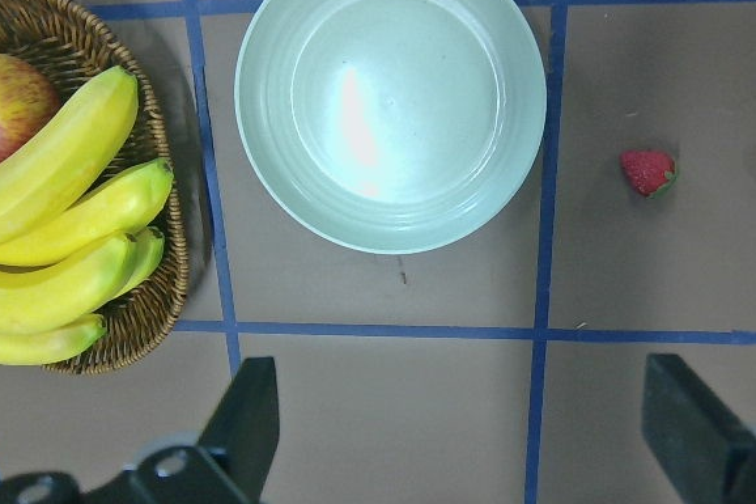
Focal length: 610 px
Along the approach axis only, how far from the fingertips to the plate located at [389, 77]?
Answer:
I'd say 0.263m.
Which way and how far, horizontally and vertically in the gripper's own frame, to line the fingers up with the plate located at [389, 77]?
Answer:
It's 0.035m to the left and 0.079m up in the gripper's frame.
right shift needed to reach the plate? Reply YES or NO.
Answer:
NO
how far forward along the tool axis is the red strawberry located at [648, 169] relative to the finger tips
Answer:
Estimated 0.241m.
